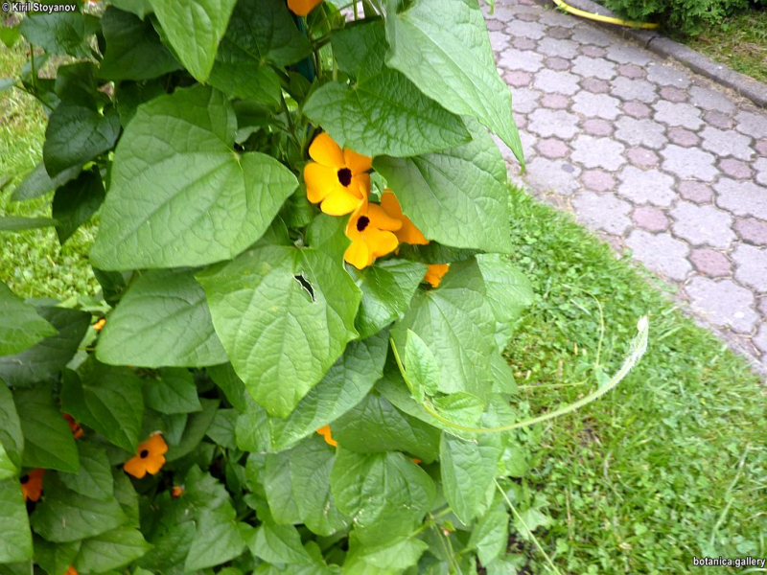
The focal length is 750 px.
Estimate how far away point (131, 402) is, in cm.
61.8
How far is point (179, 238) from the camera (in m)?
0.394
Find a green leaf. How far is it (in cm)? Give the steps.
Position in the image: (185, 186)
Edge pixels: (116, 268), (235, 119)
Span in the image = √((235 − 116)² + (268 − 119)²) = 191 px
Actual span ≈ 10.1 cm
Depth = focal length × actual span / span in the image = 750 × 10.1 / 191 = 39.7 cm
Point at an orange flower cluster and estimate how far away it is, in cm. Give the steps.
Position in the image: (352, 198)
Edge pixels: (310, 147), (432, 287)
Span in the image = √((432 − 310)² + (287 − 147)²) = 186 px
Actual span ≈ 11.0 cm
Depth = focal length × actual span / span in the image = 750 × 11.0 / 186 = 44.4 cm
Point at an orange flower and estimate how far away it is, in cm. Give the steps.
Position in the image: (336, 176)
Edge pixels: (319, 134), (350, 213)
Span in the image = √((350 − 319)² + (213 − 134)²) = 85 px
Actual span ≈ 5.0 cm
Depth = focal length × actual span / span in the image = 750 × 5.0 / 85 = 44.1 cm
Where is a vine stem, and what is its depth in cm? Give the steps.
Position in the image: (571, 407)
Edge pixels: (428, 413), (646, 350)
Span in the image = √((646 − 428)² + (413 − 350)²) = 227 px
Actual span ≈ 14.8 cm
Depth = focal length × actual span / span in the image = 750 × 14.8 / 227 = 48.9 cm
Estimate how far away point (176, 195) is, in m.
0.400
